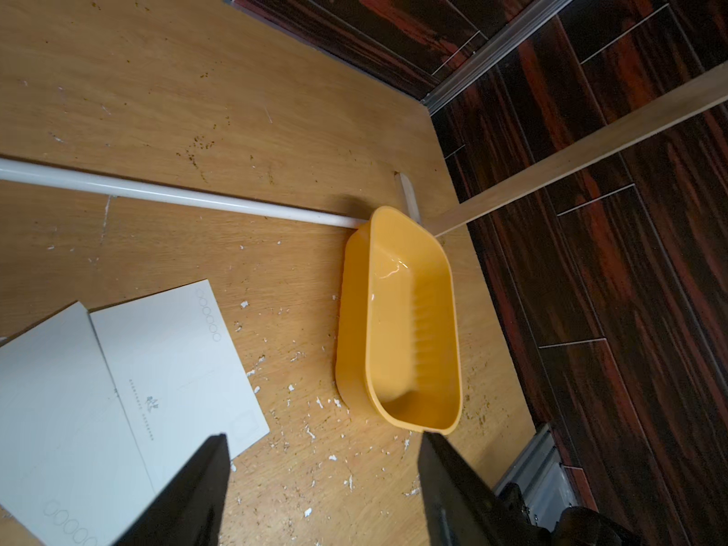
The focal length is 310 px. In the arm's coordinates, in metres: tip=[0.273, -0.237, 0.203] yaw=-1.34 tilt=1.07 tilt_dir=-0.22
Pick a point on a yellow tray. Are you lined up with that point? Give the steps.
Yellow tray: at (400, 331)
Spot straight below the gripper: (162, 437)
Gap right in the picture ~ 0.281 m
Gap up in the picture ~ 0.121 m
Picture right, in the arm's axes = (cos(yaw), sin(yaw)) = (cos(-1.34), sin(-1.34)) = (0.229, -0.973)
Picture up, in the arm's axes = (-sin(yaw), cos(yaw)) = (0.973, 0.229)
Move = gap right * picture right + gap up * picture up = 0.281 * (0.229, -0.973) + 0.121 * (0.973, 0.229) = (0.182, -0.246) m
Goal = tip + move = (0.273, -0.237) + (0.182, -0.246) = (0.455, -0.483) m
Distance to move = sqrt(0.182**2 + (-0.246)**2) = 0.306 m
Lined up (within 0.02 m)? 0.306 >= 0.02, so no
